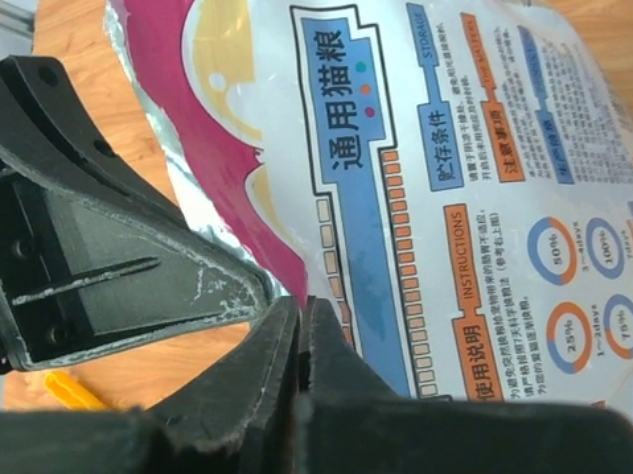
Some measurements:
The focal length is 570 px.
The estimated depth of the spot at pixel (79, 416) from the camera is 3.4 centimeters.
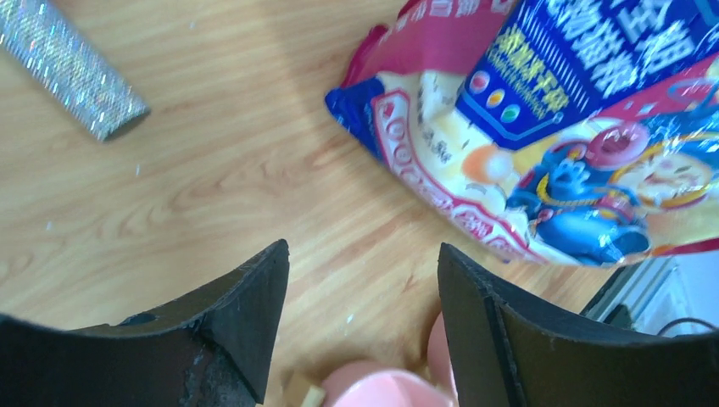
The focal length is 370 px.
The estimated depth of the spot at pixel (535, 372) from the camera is 6.6 centimeters.
